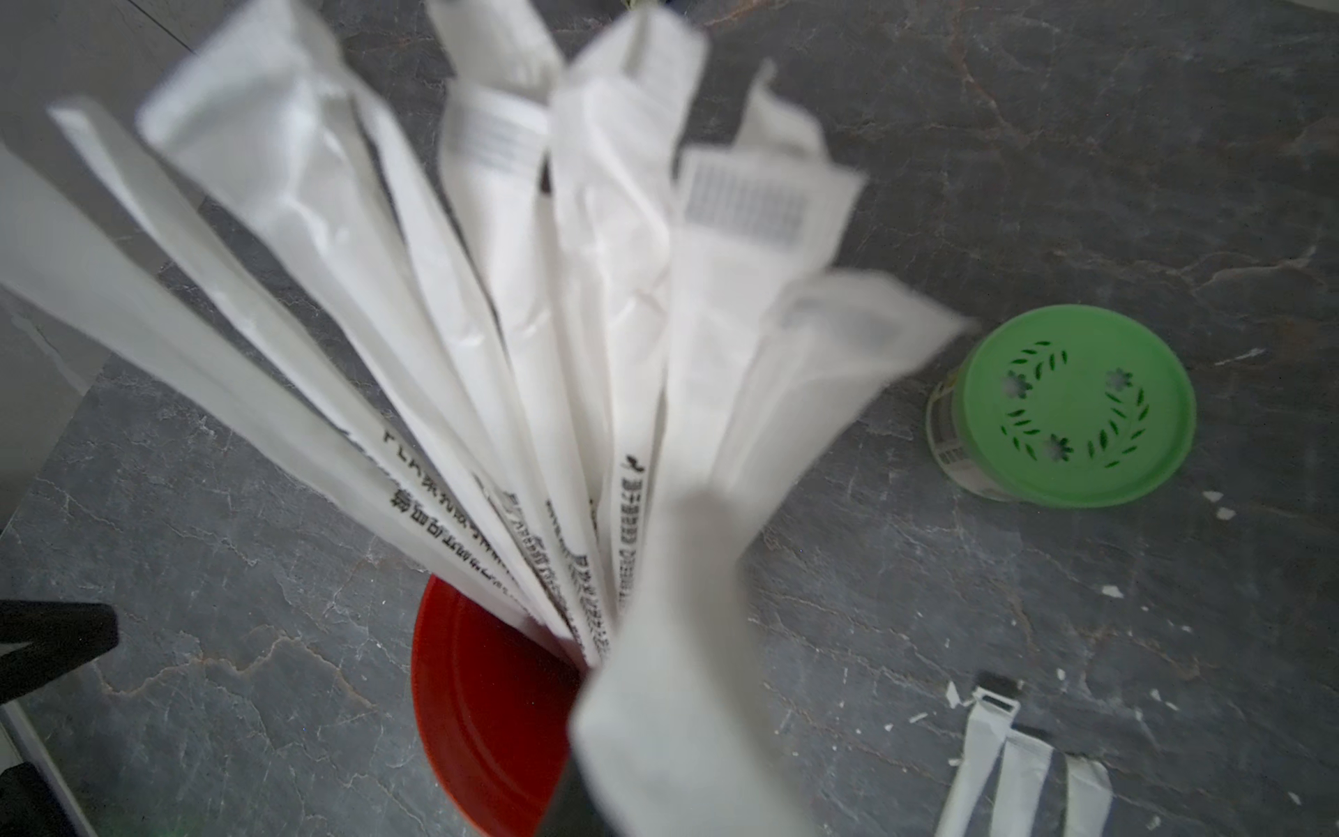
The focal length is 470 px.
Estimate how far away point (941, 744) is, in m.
0.20
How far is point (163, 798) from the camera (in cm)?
28.7
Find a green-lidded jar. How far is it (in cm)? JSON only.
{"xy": [1062, 413], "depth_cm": 16.3}
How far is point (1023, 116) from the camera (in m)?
0.23
